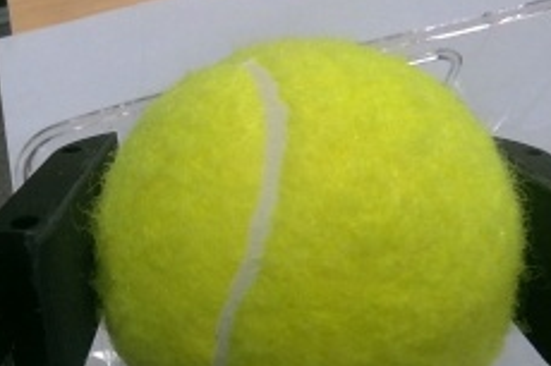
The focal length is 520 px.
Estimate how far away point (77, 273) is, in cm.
8.5
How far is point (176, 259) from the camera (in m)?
0.07
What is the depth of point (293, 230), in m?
0.07
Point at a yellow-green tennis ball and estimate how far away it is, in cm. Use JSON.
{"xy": [307, 218], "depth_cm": 6.8}
